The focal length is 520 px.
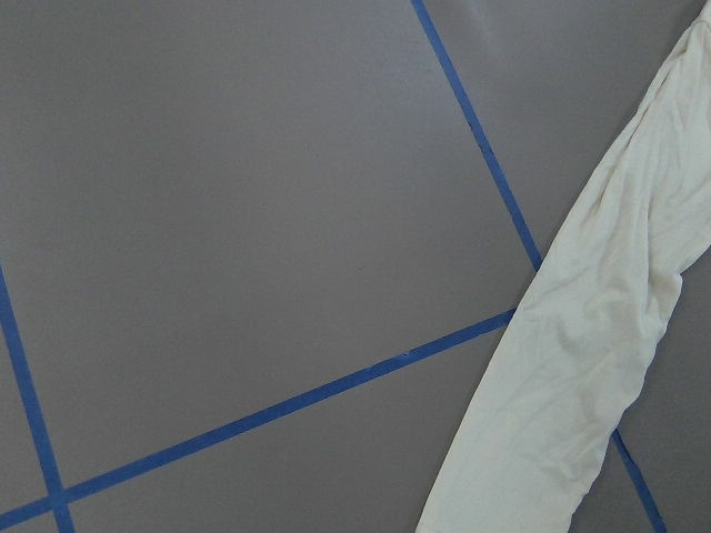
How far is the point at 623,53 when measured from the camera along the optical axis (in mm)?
490

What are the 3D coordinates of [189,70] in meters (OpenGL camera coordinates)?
(-0.139, 0.166, -0.431)

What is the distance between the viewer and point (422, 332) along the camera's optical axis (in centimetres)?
40.8

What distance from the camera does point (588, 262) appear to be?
43.4 centimetres

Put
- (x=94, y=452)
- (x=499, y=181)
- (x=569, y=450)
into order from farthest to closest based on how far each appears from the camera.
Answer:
1. (x=499, y=181)
2. (x=569, y=450)
3. (x=94, y=452)

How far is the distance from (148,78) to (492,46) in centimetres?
30.4

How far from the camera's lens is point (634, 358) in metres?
0.413

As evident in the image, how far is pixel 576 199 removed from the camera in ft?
1.478

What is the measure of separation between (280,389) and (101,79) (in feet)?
0.948

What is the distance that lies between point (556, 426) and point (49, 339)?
0.385 meters

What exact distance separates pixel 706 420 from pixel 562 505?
0.144 m

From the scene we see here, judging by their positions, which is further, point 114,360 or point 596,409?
point 596,409

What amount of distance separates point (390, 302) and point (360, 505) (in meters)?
0.151

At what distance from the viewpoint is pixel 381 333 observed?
1.324 ft

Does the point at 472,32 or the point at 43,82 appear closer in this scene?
the point at 43,82

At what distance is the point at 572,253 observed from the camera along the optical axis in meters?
0.434

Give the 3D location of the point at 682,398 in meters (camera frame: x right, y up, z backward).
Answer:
(0.267, -0.105, -0.421)

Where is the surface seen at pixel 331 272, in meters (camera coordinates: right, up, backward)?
(-0.019, -0.002, -0.409)

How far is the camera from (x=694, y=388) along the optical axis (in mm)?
424

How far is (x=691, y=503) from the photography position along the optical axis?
15.87 inches

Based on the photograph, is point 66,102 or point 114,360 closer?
point 114,360

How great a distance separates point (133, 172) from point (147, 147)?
2.4 centimetres

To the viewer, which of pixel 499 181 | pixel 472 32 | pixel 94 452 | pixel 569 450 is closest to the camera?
pixel 94 452
